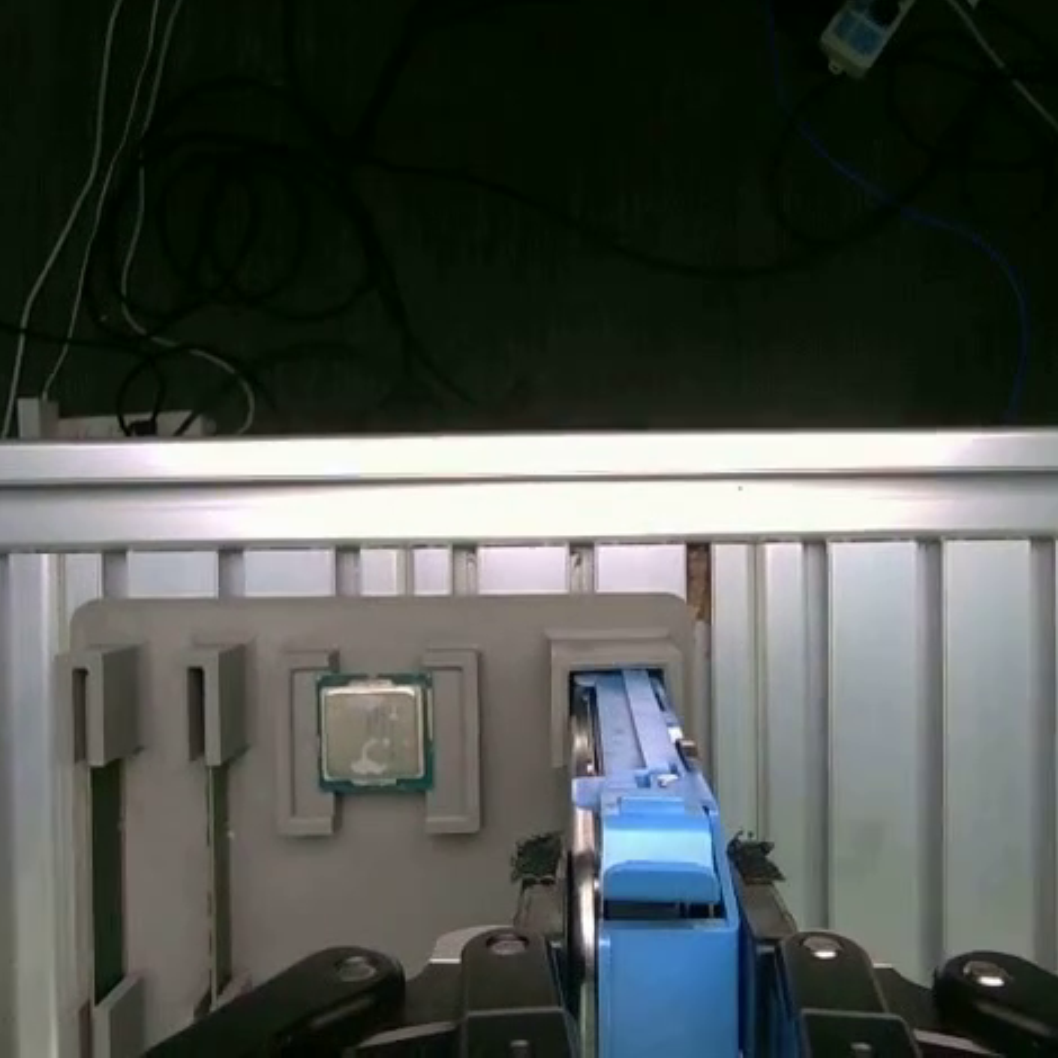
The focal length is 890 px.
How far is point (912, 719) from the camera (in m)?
0.306
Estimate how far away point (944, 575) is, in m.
0.306
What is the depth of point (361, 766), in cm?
28.4
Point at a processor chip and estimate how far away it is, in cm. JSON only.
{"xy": [374, 719], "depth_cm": 28.3}
